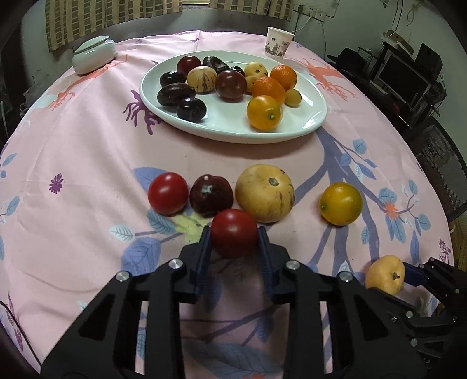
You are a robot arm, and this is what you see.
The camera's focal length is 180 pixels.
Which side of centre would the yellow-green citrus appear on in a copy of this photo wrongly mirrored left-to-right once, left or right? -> Left
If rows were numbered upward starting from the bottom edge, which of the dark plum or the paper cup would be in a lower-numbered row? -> The dark plum
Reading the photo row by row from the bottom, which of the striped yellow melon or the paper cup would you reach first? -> The striped yellow melon
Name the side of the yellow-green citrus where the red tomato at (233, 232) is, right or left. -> Left
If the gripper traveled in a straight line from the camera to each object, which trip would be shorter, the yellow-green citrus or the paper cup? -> The yellow-green citrus
